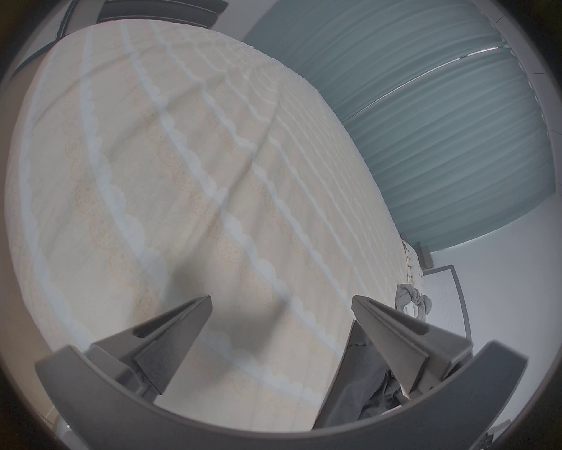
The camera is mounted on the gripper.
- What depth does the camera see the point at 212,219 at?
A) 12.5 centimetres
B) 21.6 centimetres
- A) 12.5 centimetres
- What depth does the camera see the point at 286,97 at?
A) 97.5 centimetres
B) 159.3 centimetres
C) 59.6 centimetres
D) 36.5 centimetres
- D) 36.5 centimetres
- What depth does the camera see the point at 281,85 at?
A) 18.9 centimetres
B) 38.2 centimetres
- B) 38.2 centimetres
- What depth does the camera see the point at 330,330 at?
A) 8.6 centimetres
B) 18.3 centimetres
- B) 18.3 centimetres
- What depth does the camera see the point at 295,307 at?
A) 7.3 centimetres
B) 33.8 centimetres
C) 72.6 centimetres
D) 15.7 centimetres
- D) 15.7 centimetres
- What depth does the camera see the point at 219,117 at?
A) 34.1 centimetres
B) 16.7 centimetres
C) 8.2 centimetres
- B) 16.7 centimetres
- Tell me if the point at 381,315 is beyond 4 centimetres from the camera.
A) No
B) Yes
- B) Yes
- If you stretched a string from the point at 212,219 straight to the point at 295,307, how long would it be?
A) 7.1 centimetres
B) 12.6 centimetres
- B) 12.6 centimetres
